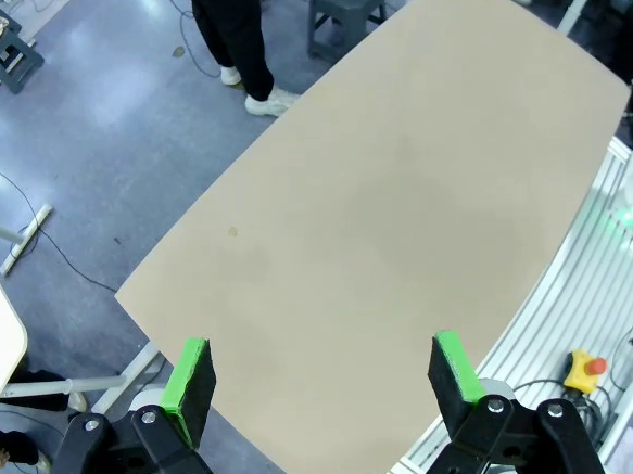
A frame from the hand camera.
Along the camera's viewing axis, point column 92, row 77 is 2.037 m out.
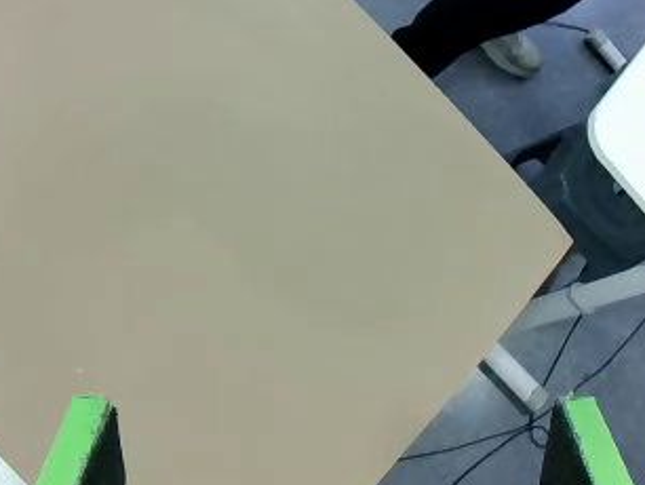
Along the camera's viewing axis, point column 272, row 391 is 0.711 m out.
